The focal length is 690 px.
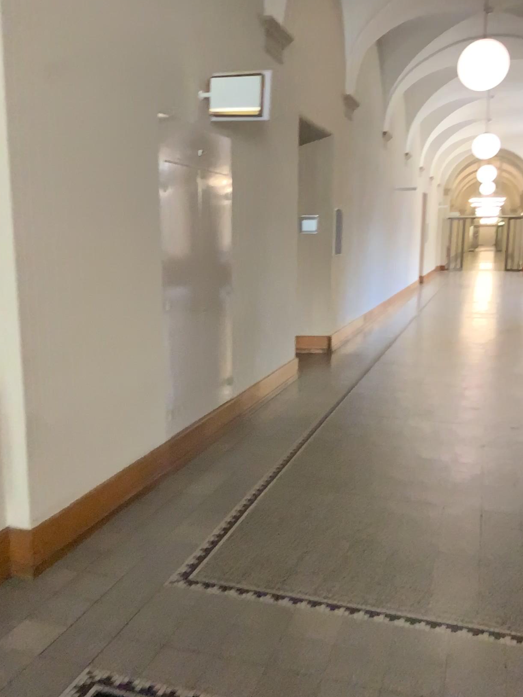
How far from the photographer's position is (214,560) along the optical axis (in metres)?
3.19

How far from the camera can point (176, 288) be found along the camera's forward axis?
4.34 metres

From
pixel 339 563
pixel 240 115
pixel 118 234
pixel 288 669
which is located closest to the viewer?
pixel 288 669

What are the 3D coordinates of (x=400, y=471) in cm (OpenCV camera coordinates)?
(90, 79, 443)

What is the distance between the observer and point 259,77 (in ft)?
14.8

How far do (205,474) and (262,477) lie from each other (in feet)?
1.24

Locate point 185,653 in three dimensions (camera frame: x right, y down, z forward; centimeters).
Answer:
(-27, 111, 247)

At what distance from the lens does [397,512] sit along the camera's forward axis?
3752mm

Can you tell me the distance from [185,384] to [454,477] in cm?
184

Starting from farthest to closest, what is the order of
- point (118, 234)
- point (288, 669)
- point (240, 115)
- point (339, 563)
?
point (240, 115)
point (118, 234)
point (339, 563)
point (288, 669)

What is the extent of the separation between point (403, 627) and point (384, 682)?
0.36 m

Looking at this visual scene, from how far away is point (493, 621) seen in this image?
269 cm

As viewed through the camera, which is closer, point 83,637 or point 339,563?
point 83,637

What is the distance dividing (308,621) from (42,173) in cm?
221

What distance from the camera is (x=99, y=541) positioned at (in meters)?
3.39

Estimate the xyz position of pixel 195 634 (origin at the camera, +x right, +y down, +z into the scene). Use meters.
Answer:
(-0.25, 1.09, 2.59)

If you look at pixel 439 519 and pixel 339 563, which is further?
pixel 439 519

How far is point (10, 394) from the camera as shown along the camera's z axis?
9.64 ft

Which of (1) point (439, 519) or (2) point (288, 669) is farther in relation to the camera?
(1) point (439, 519)

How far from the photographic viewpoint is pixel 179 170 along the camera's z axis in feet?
14.2

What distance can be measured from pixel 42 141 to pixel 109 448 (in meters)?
1.62

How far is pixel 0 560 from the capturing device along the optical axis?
2.98 meters

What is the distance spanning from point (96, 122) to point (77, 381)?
1.29 meters
